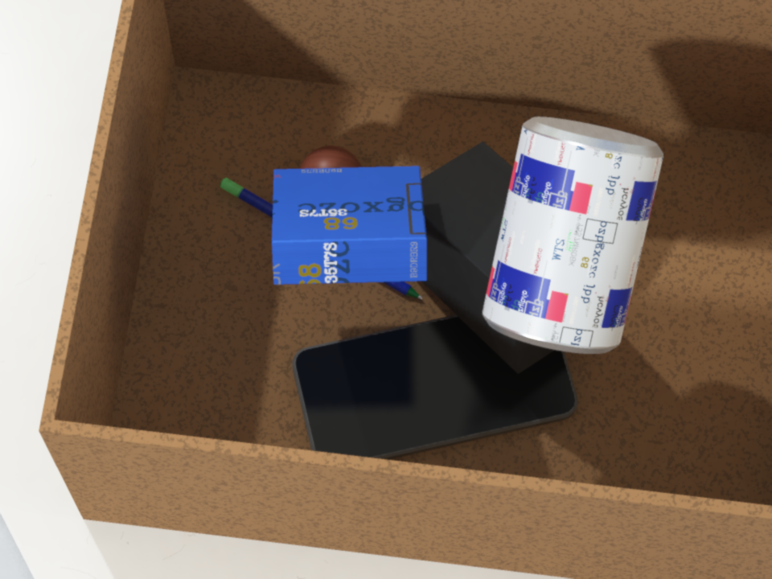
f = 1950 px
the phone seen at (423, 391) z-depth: 114 centimeters
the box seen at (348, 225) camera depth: 104 centimeters
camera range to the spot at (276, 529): 109 centimeters
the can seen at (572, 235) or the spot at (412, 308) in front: the can seen at (572, 235)
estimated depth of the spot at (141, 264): 117 centimeters
